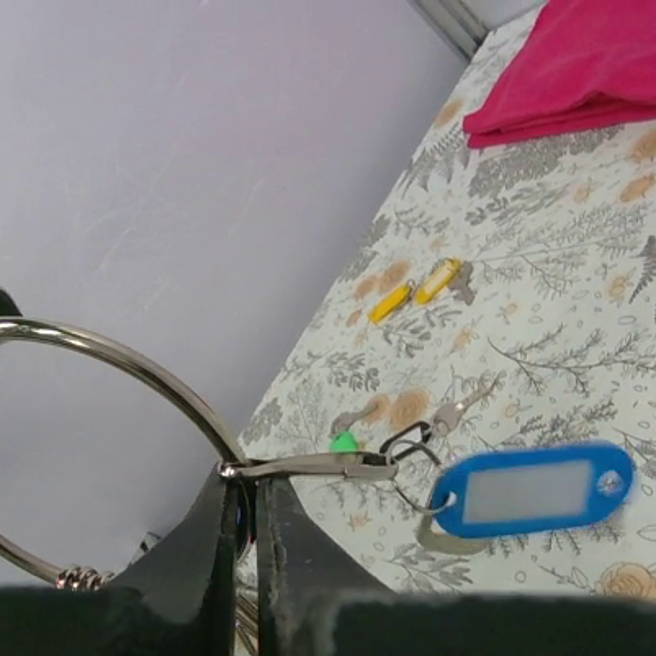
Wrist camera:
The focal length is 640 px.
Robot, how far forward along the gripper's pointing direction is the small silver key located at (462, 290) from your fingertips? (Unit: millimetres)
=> about 312 millimetres
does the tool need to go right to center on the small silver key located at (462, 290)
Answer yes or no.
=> yes
